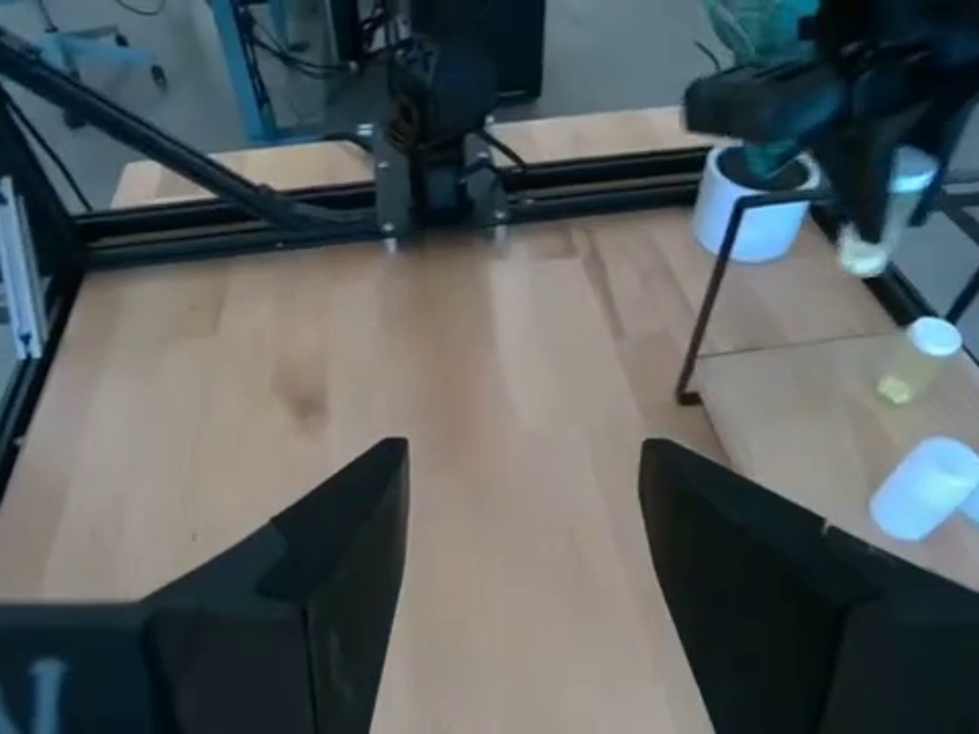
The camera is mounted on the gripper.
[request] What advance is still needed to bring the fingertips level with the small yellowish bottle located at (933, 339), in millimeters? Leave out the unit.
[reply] 287
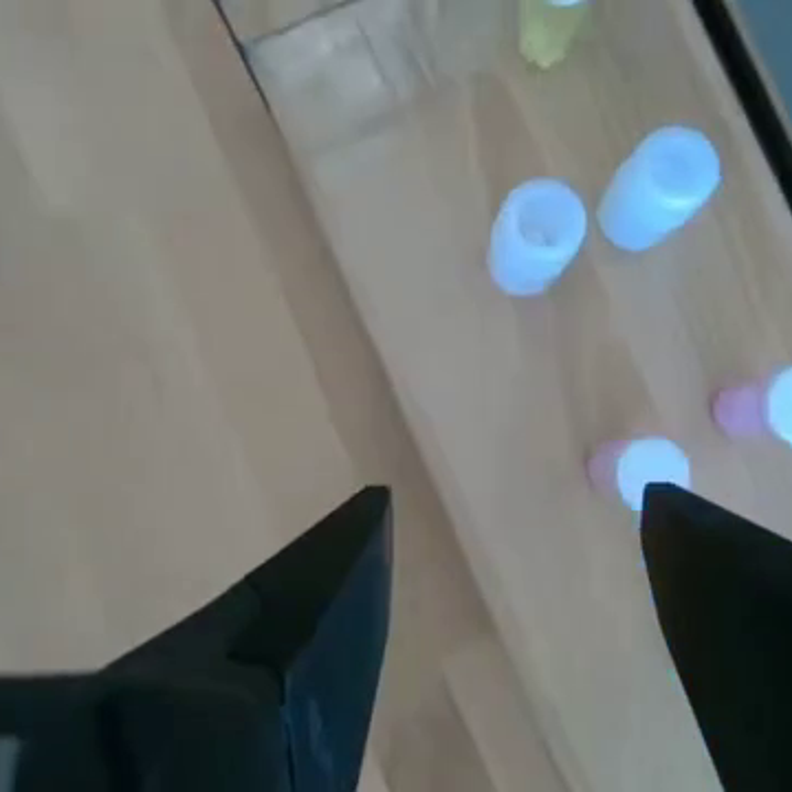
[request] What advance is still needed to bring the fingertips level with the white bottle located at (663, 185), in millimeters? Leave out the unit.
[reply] 166
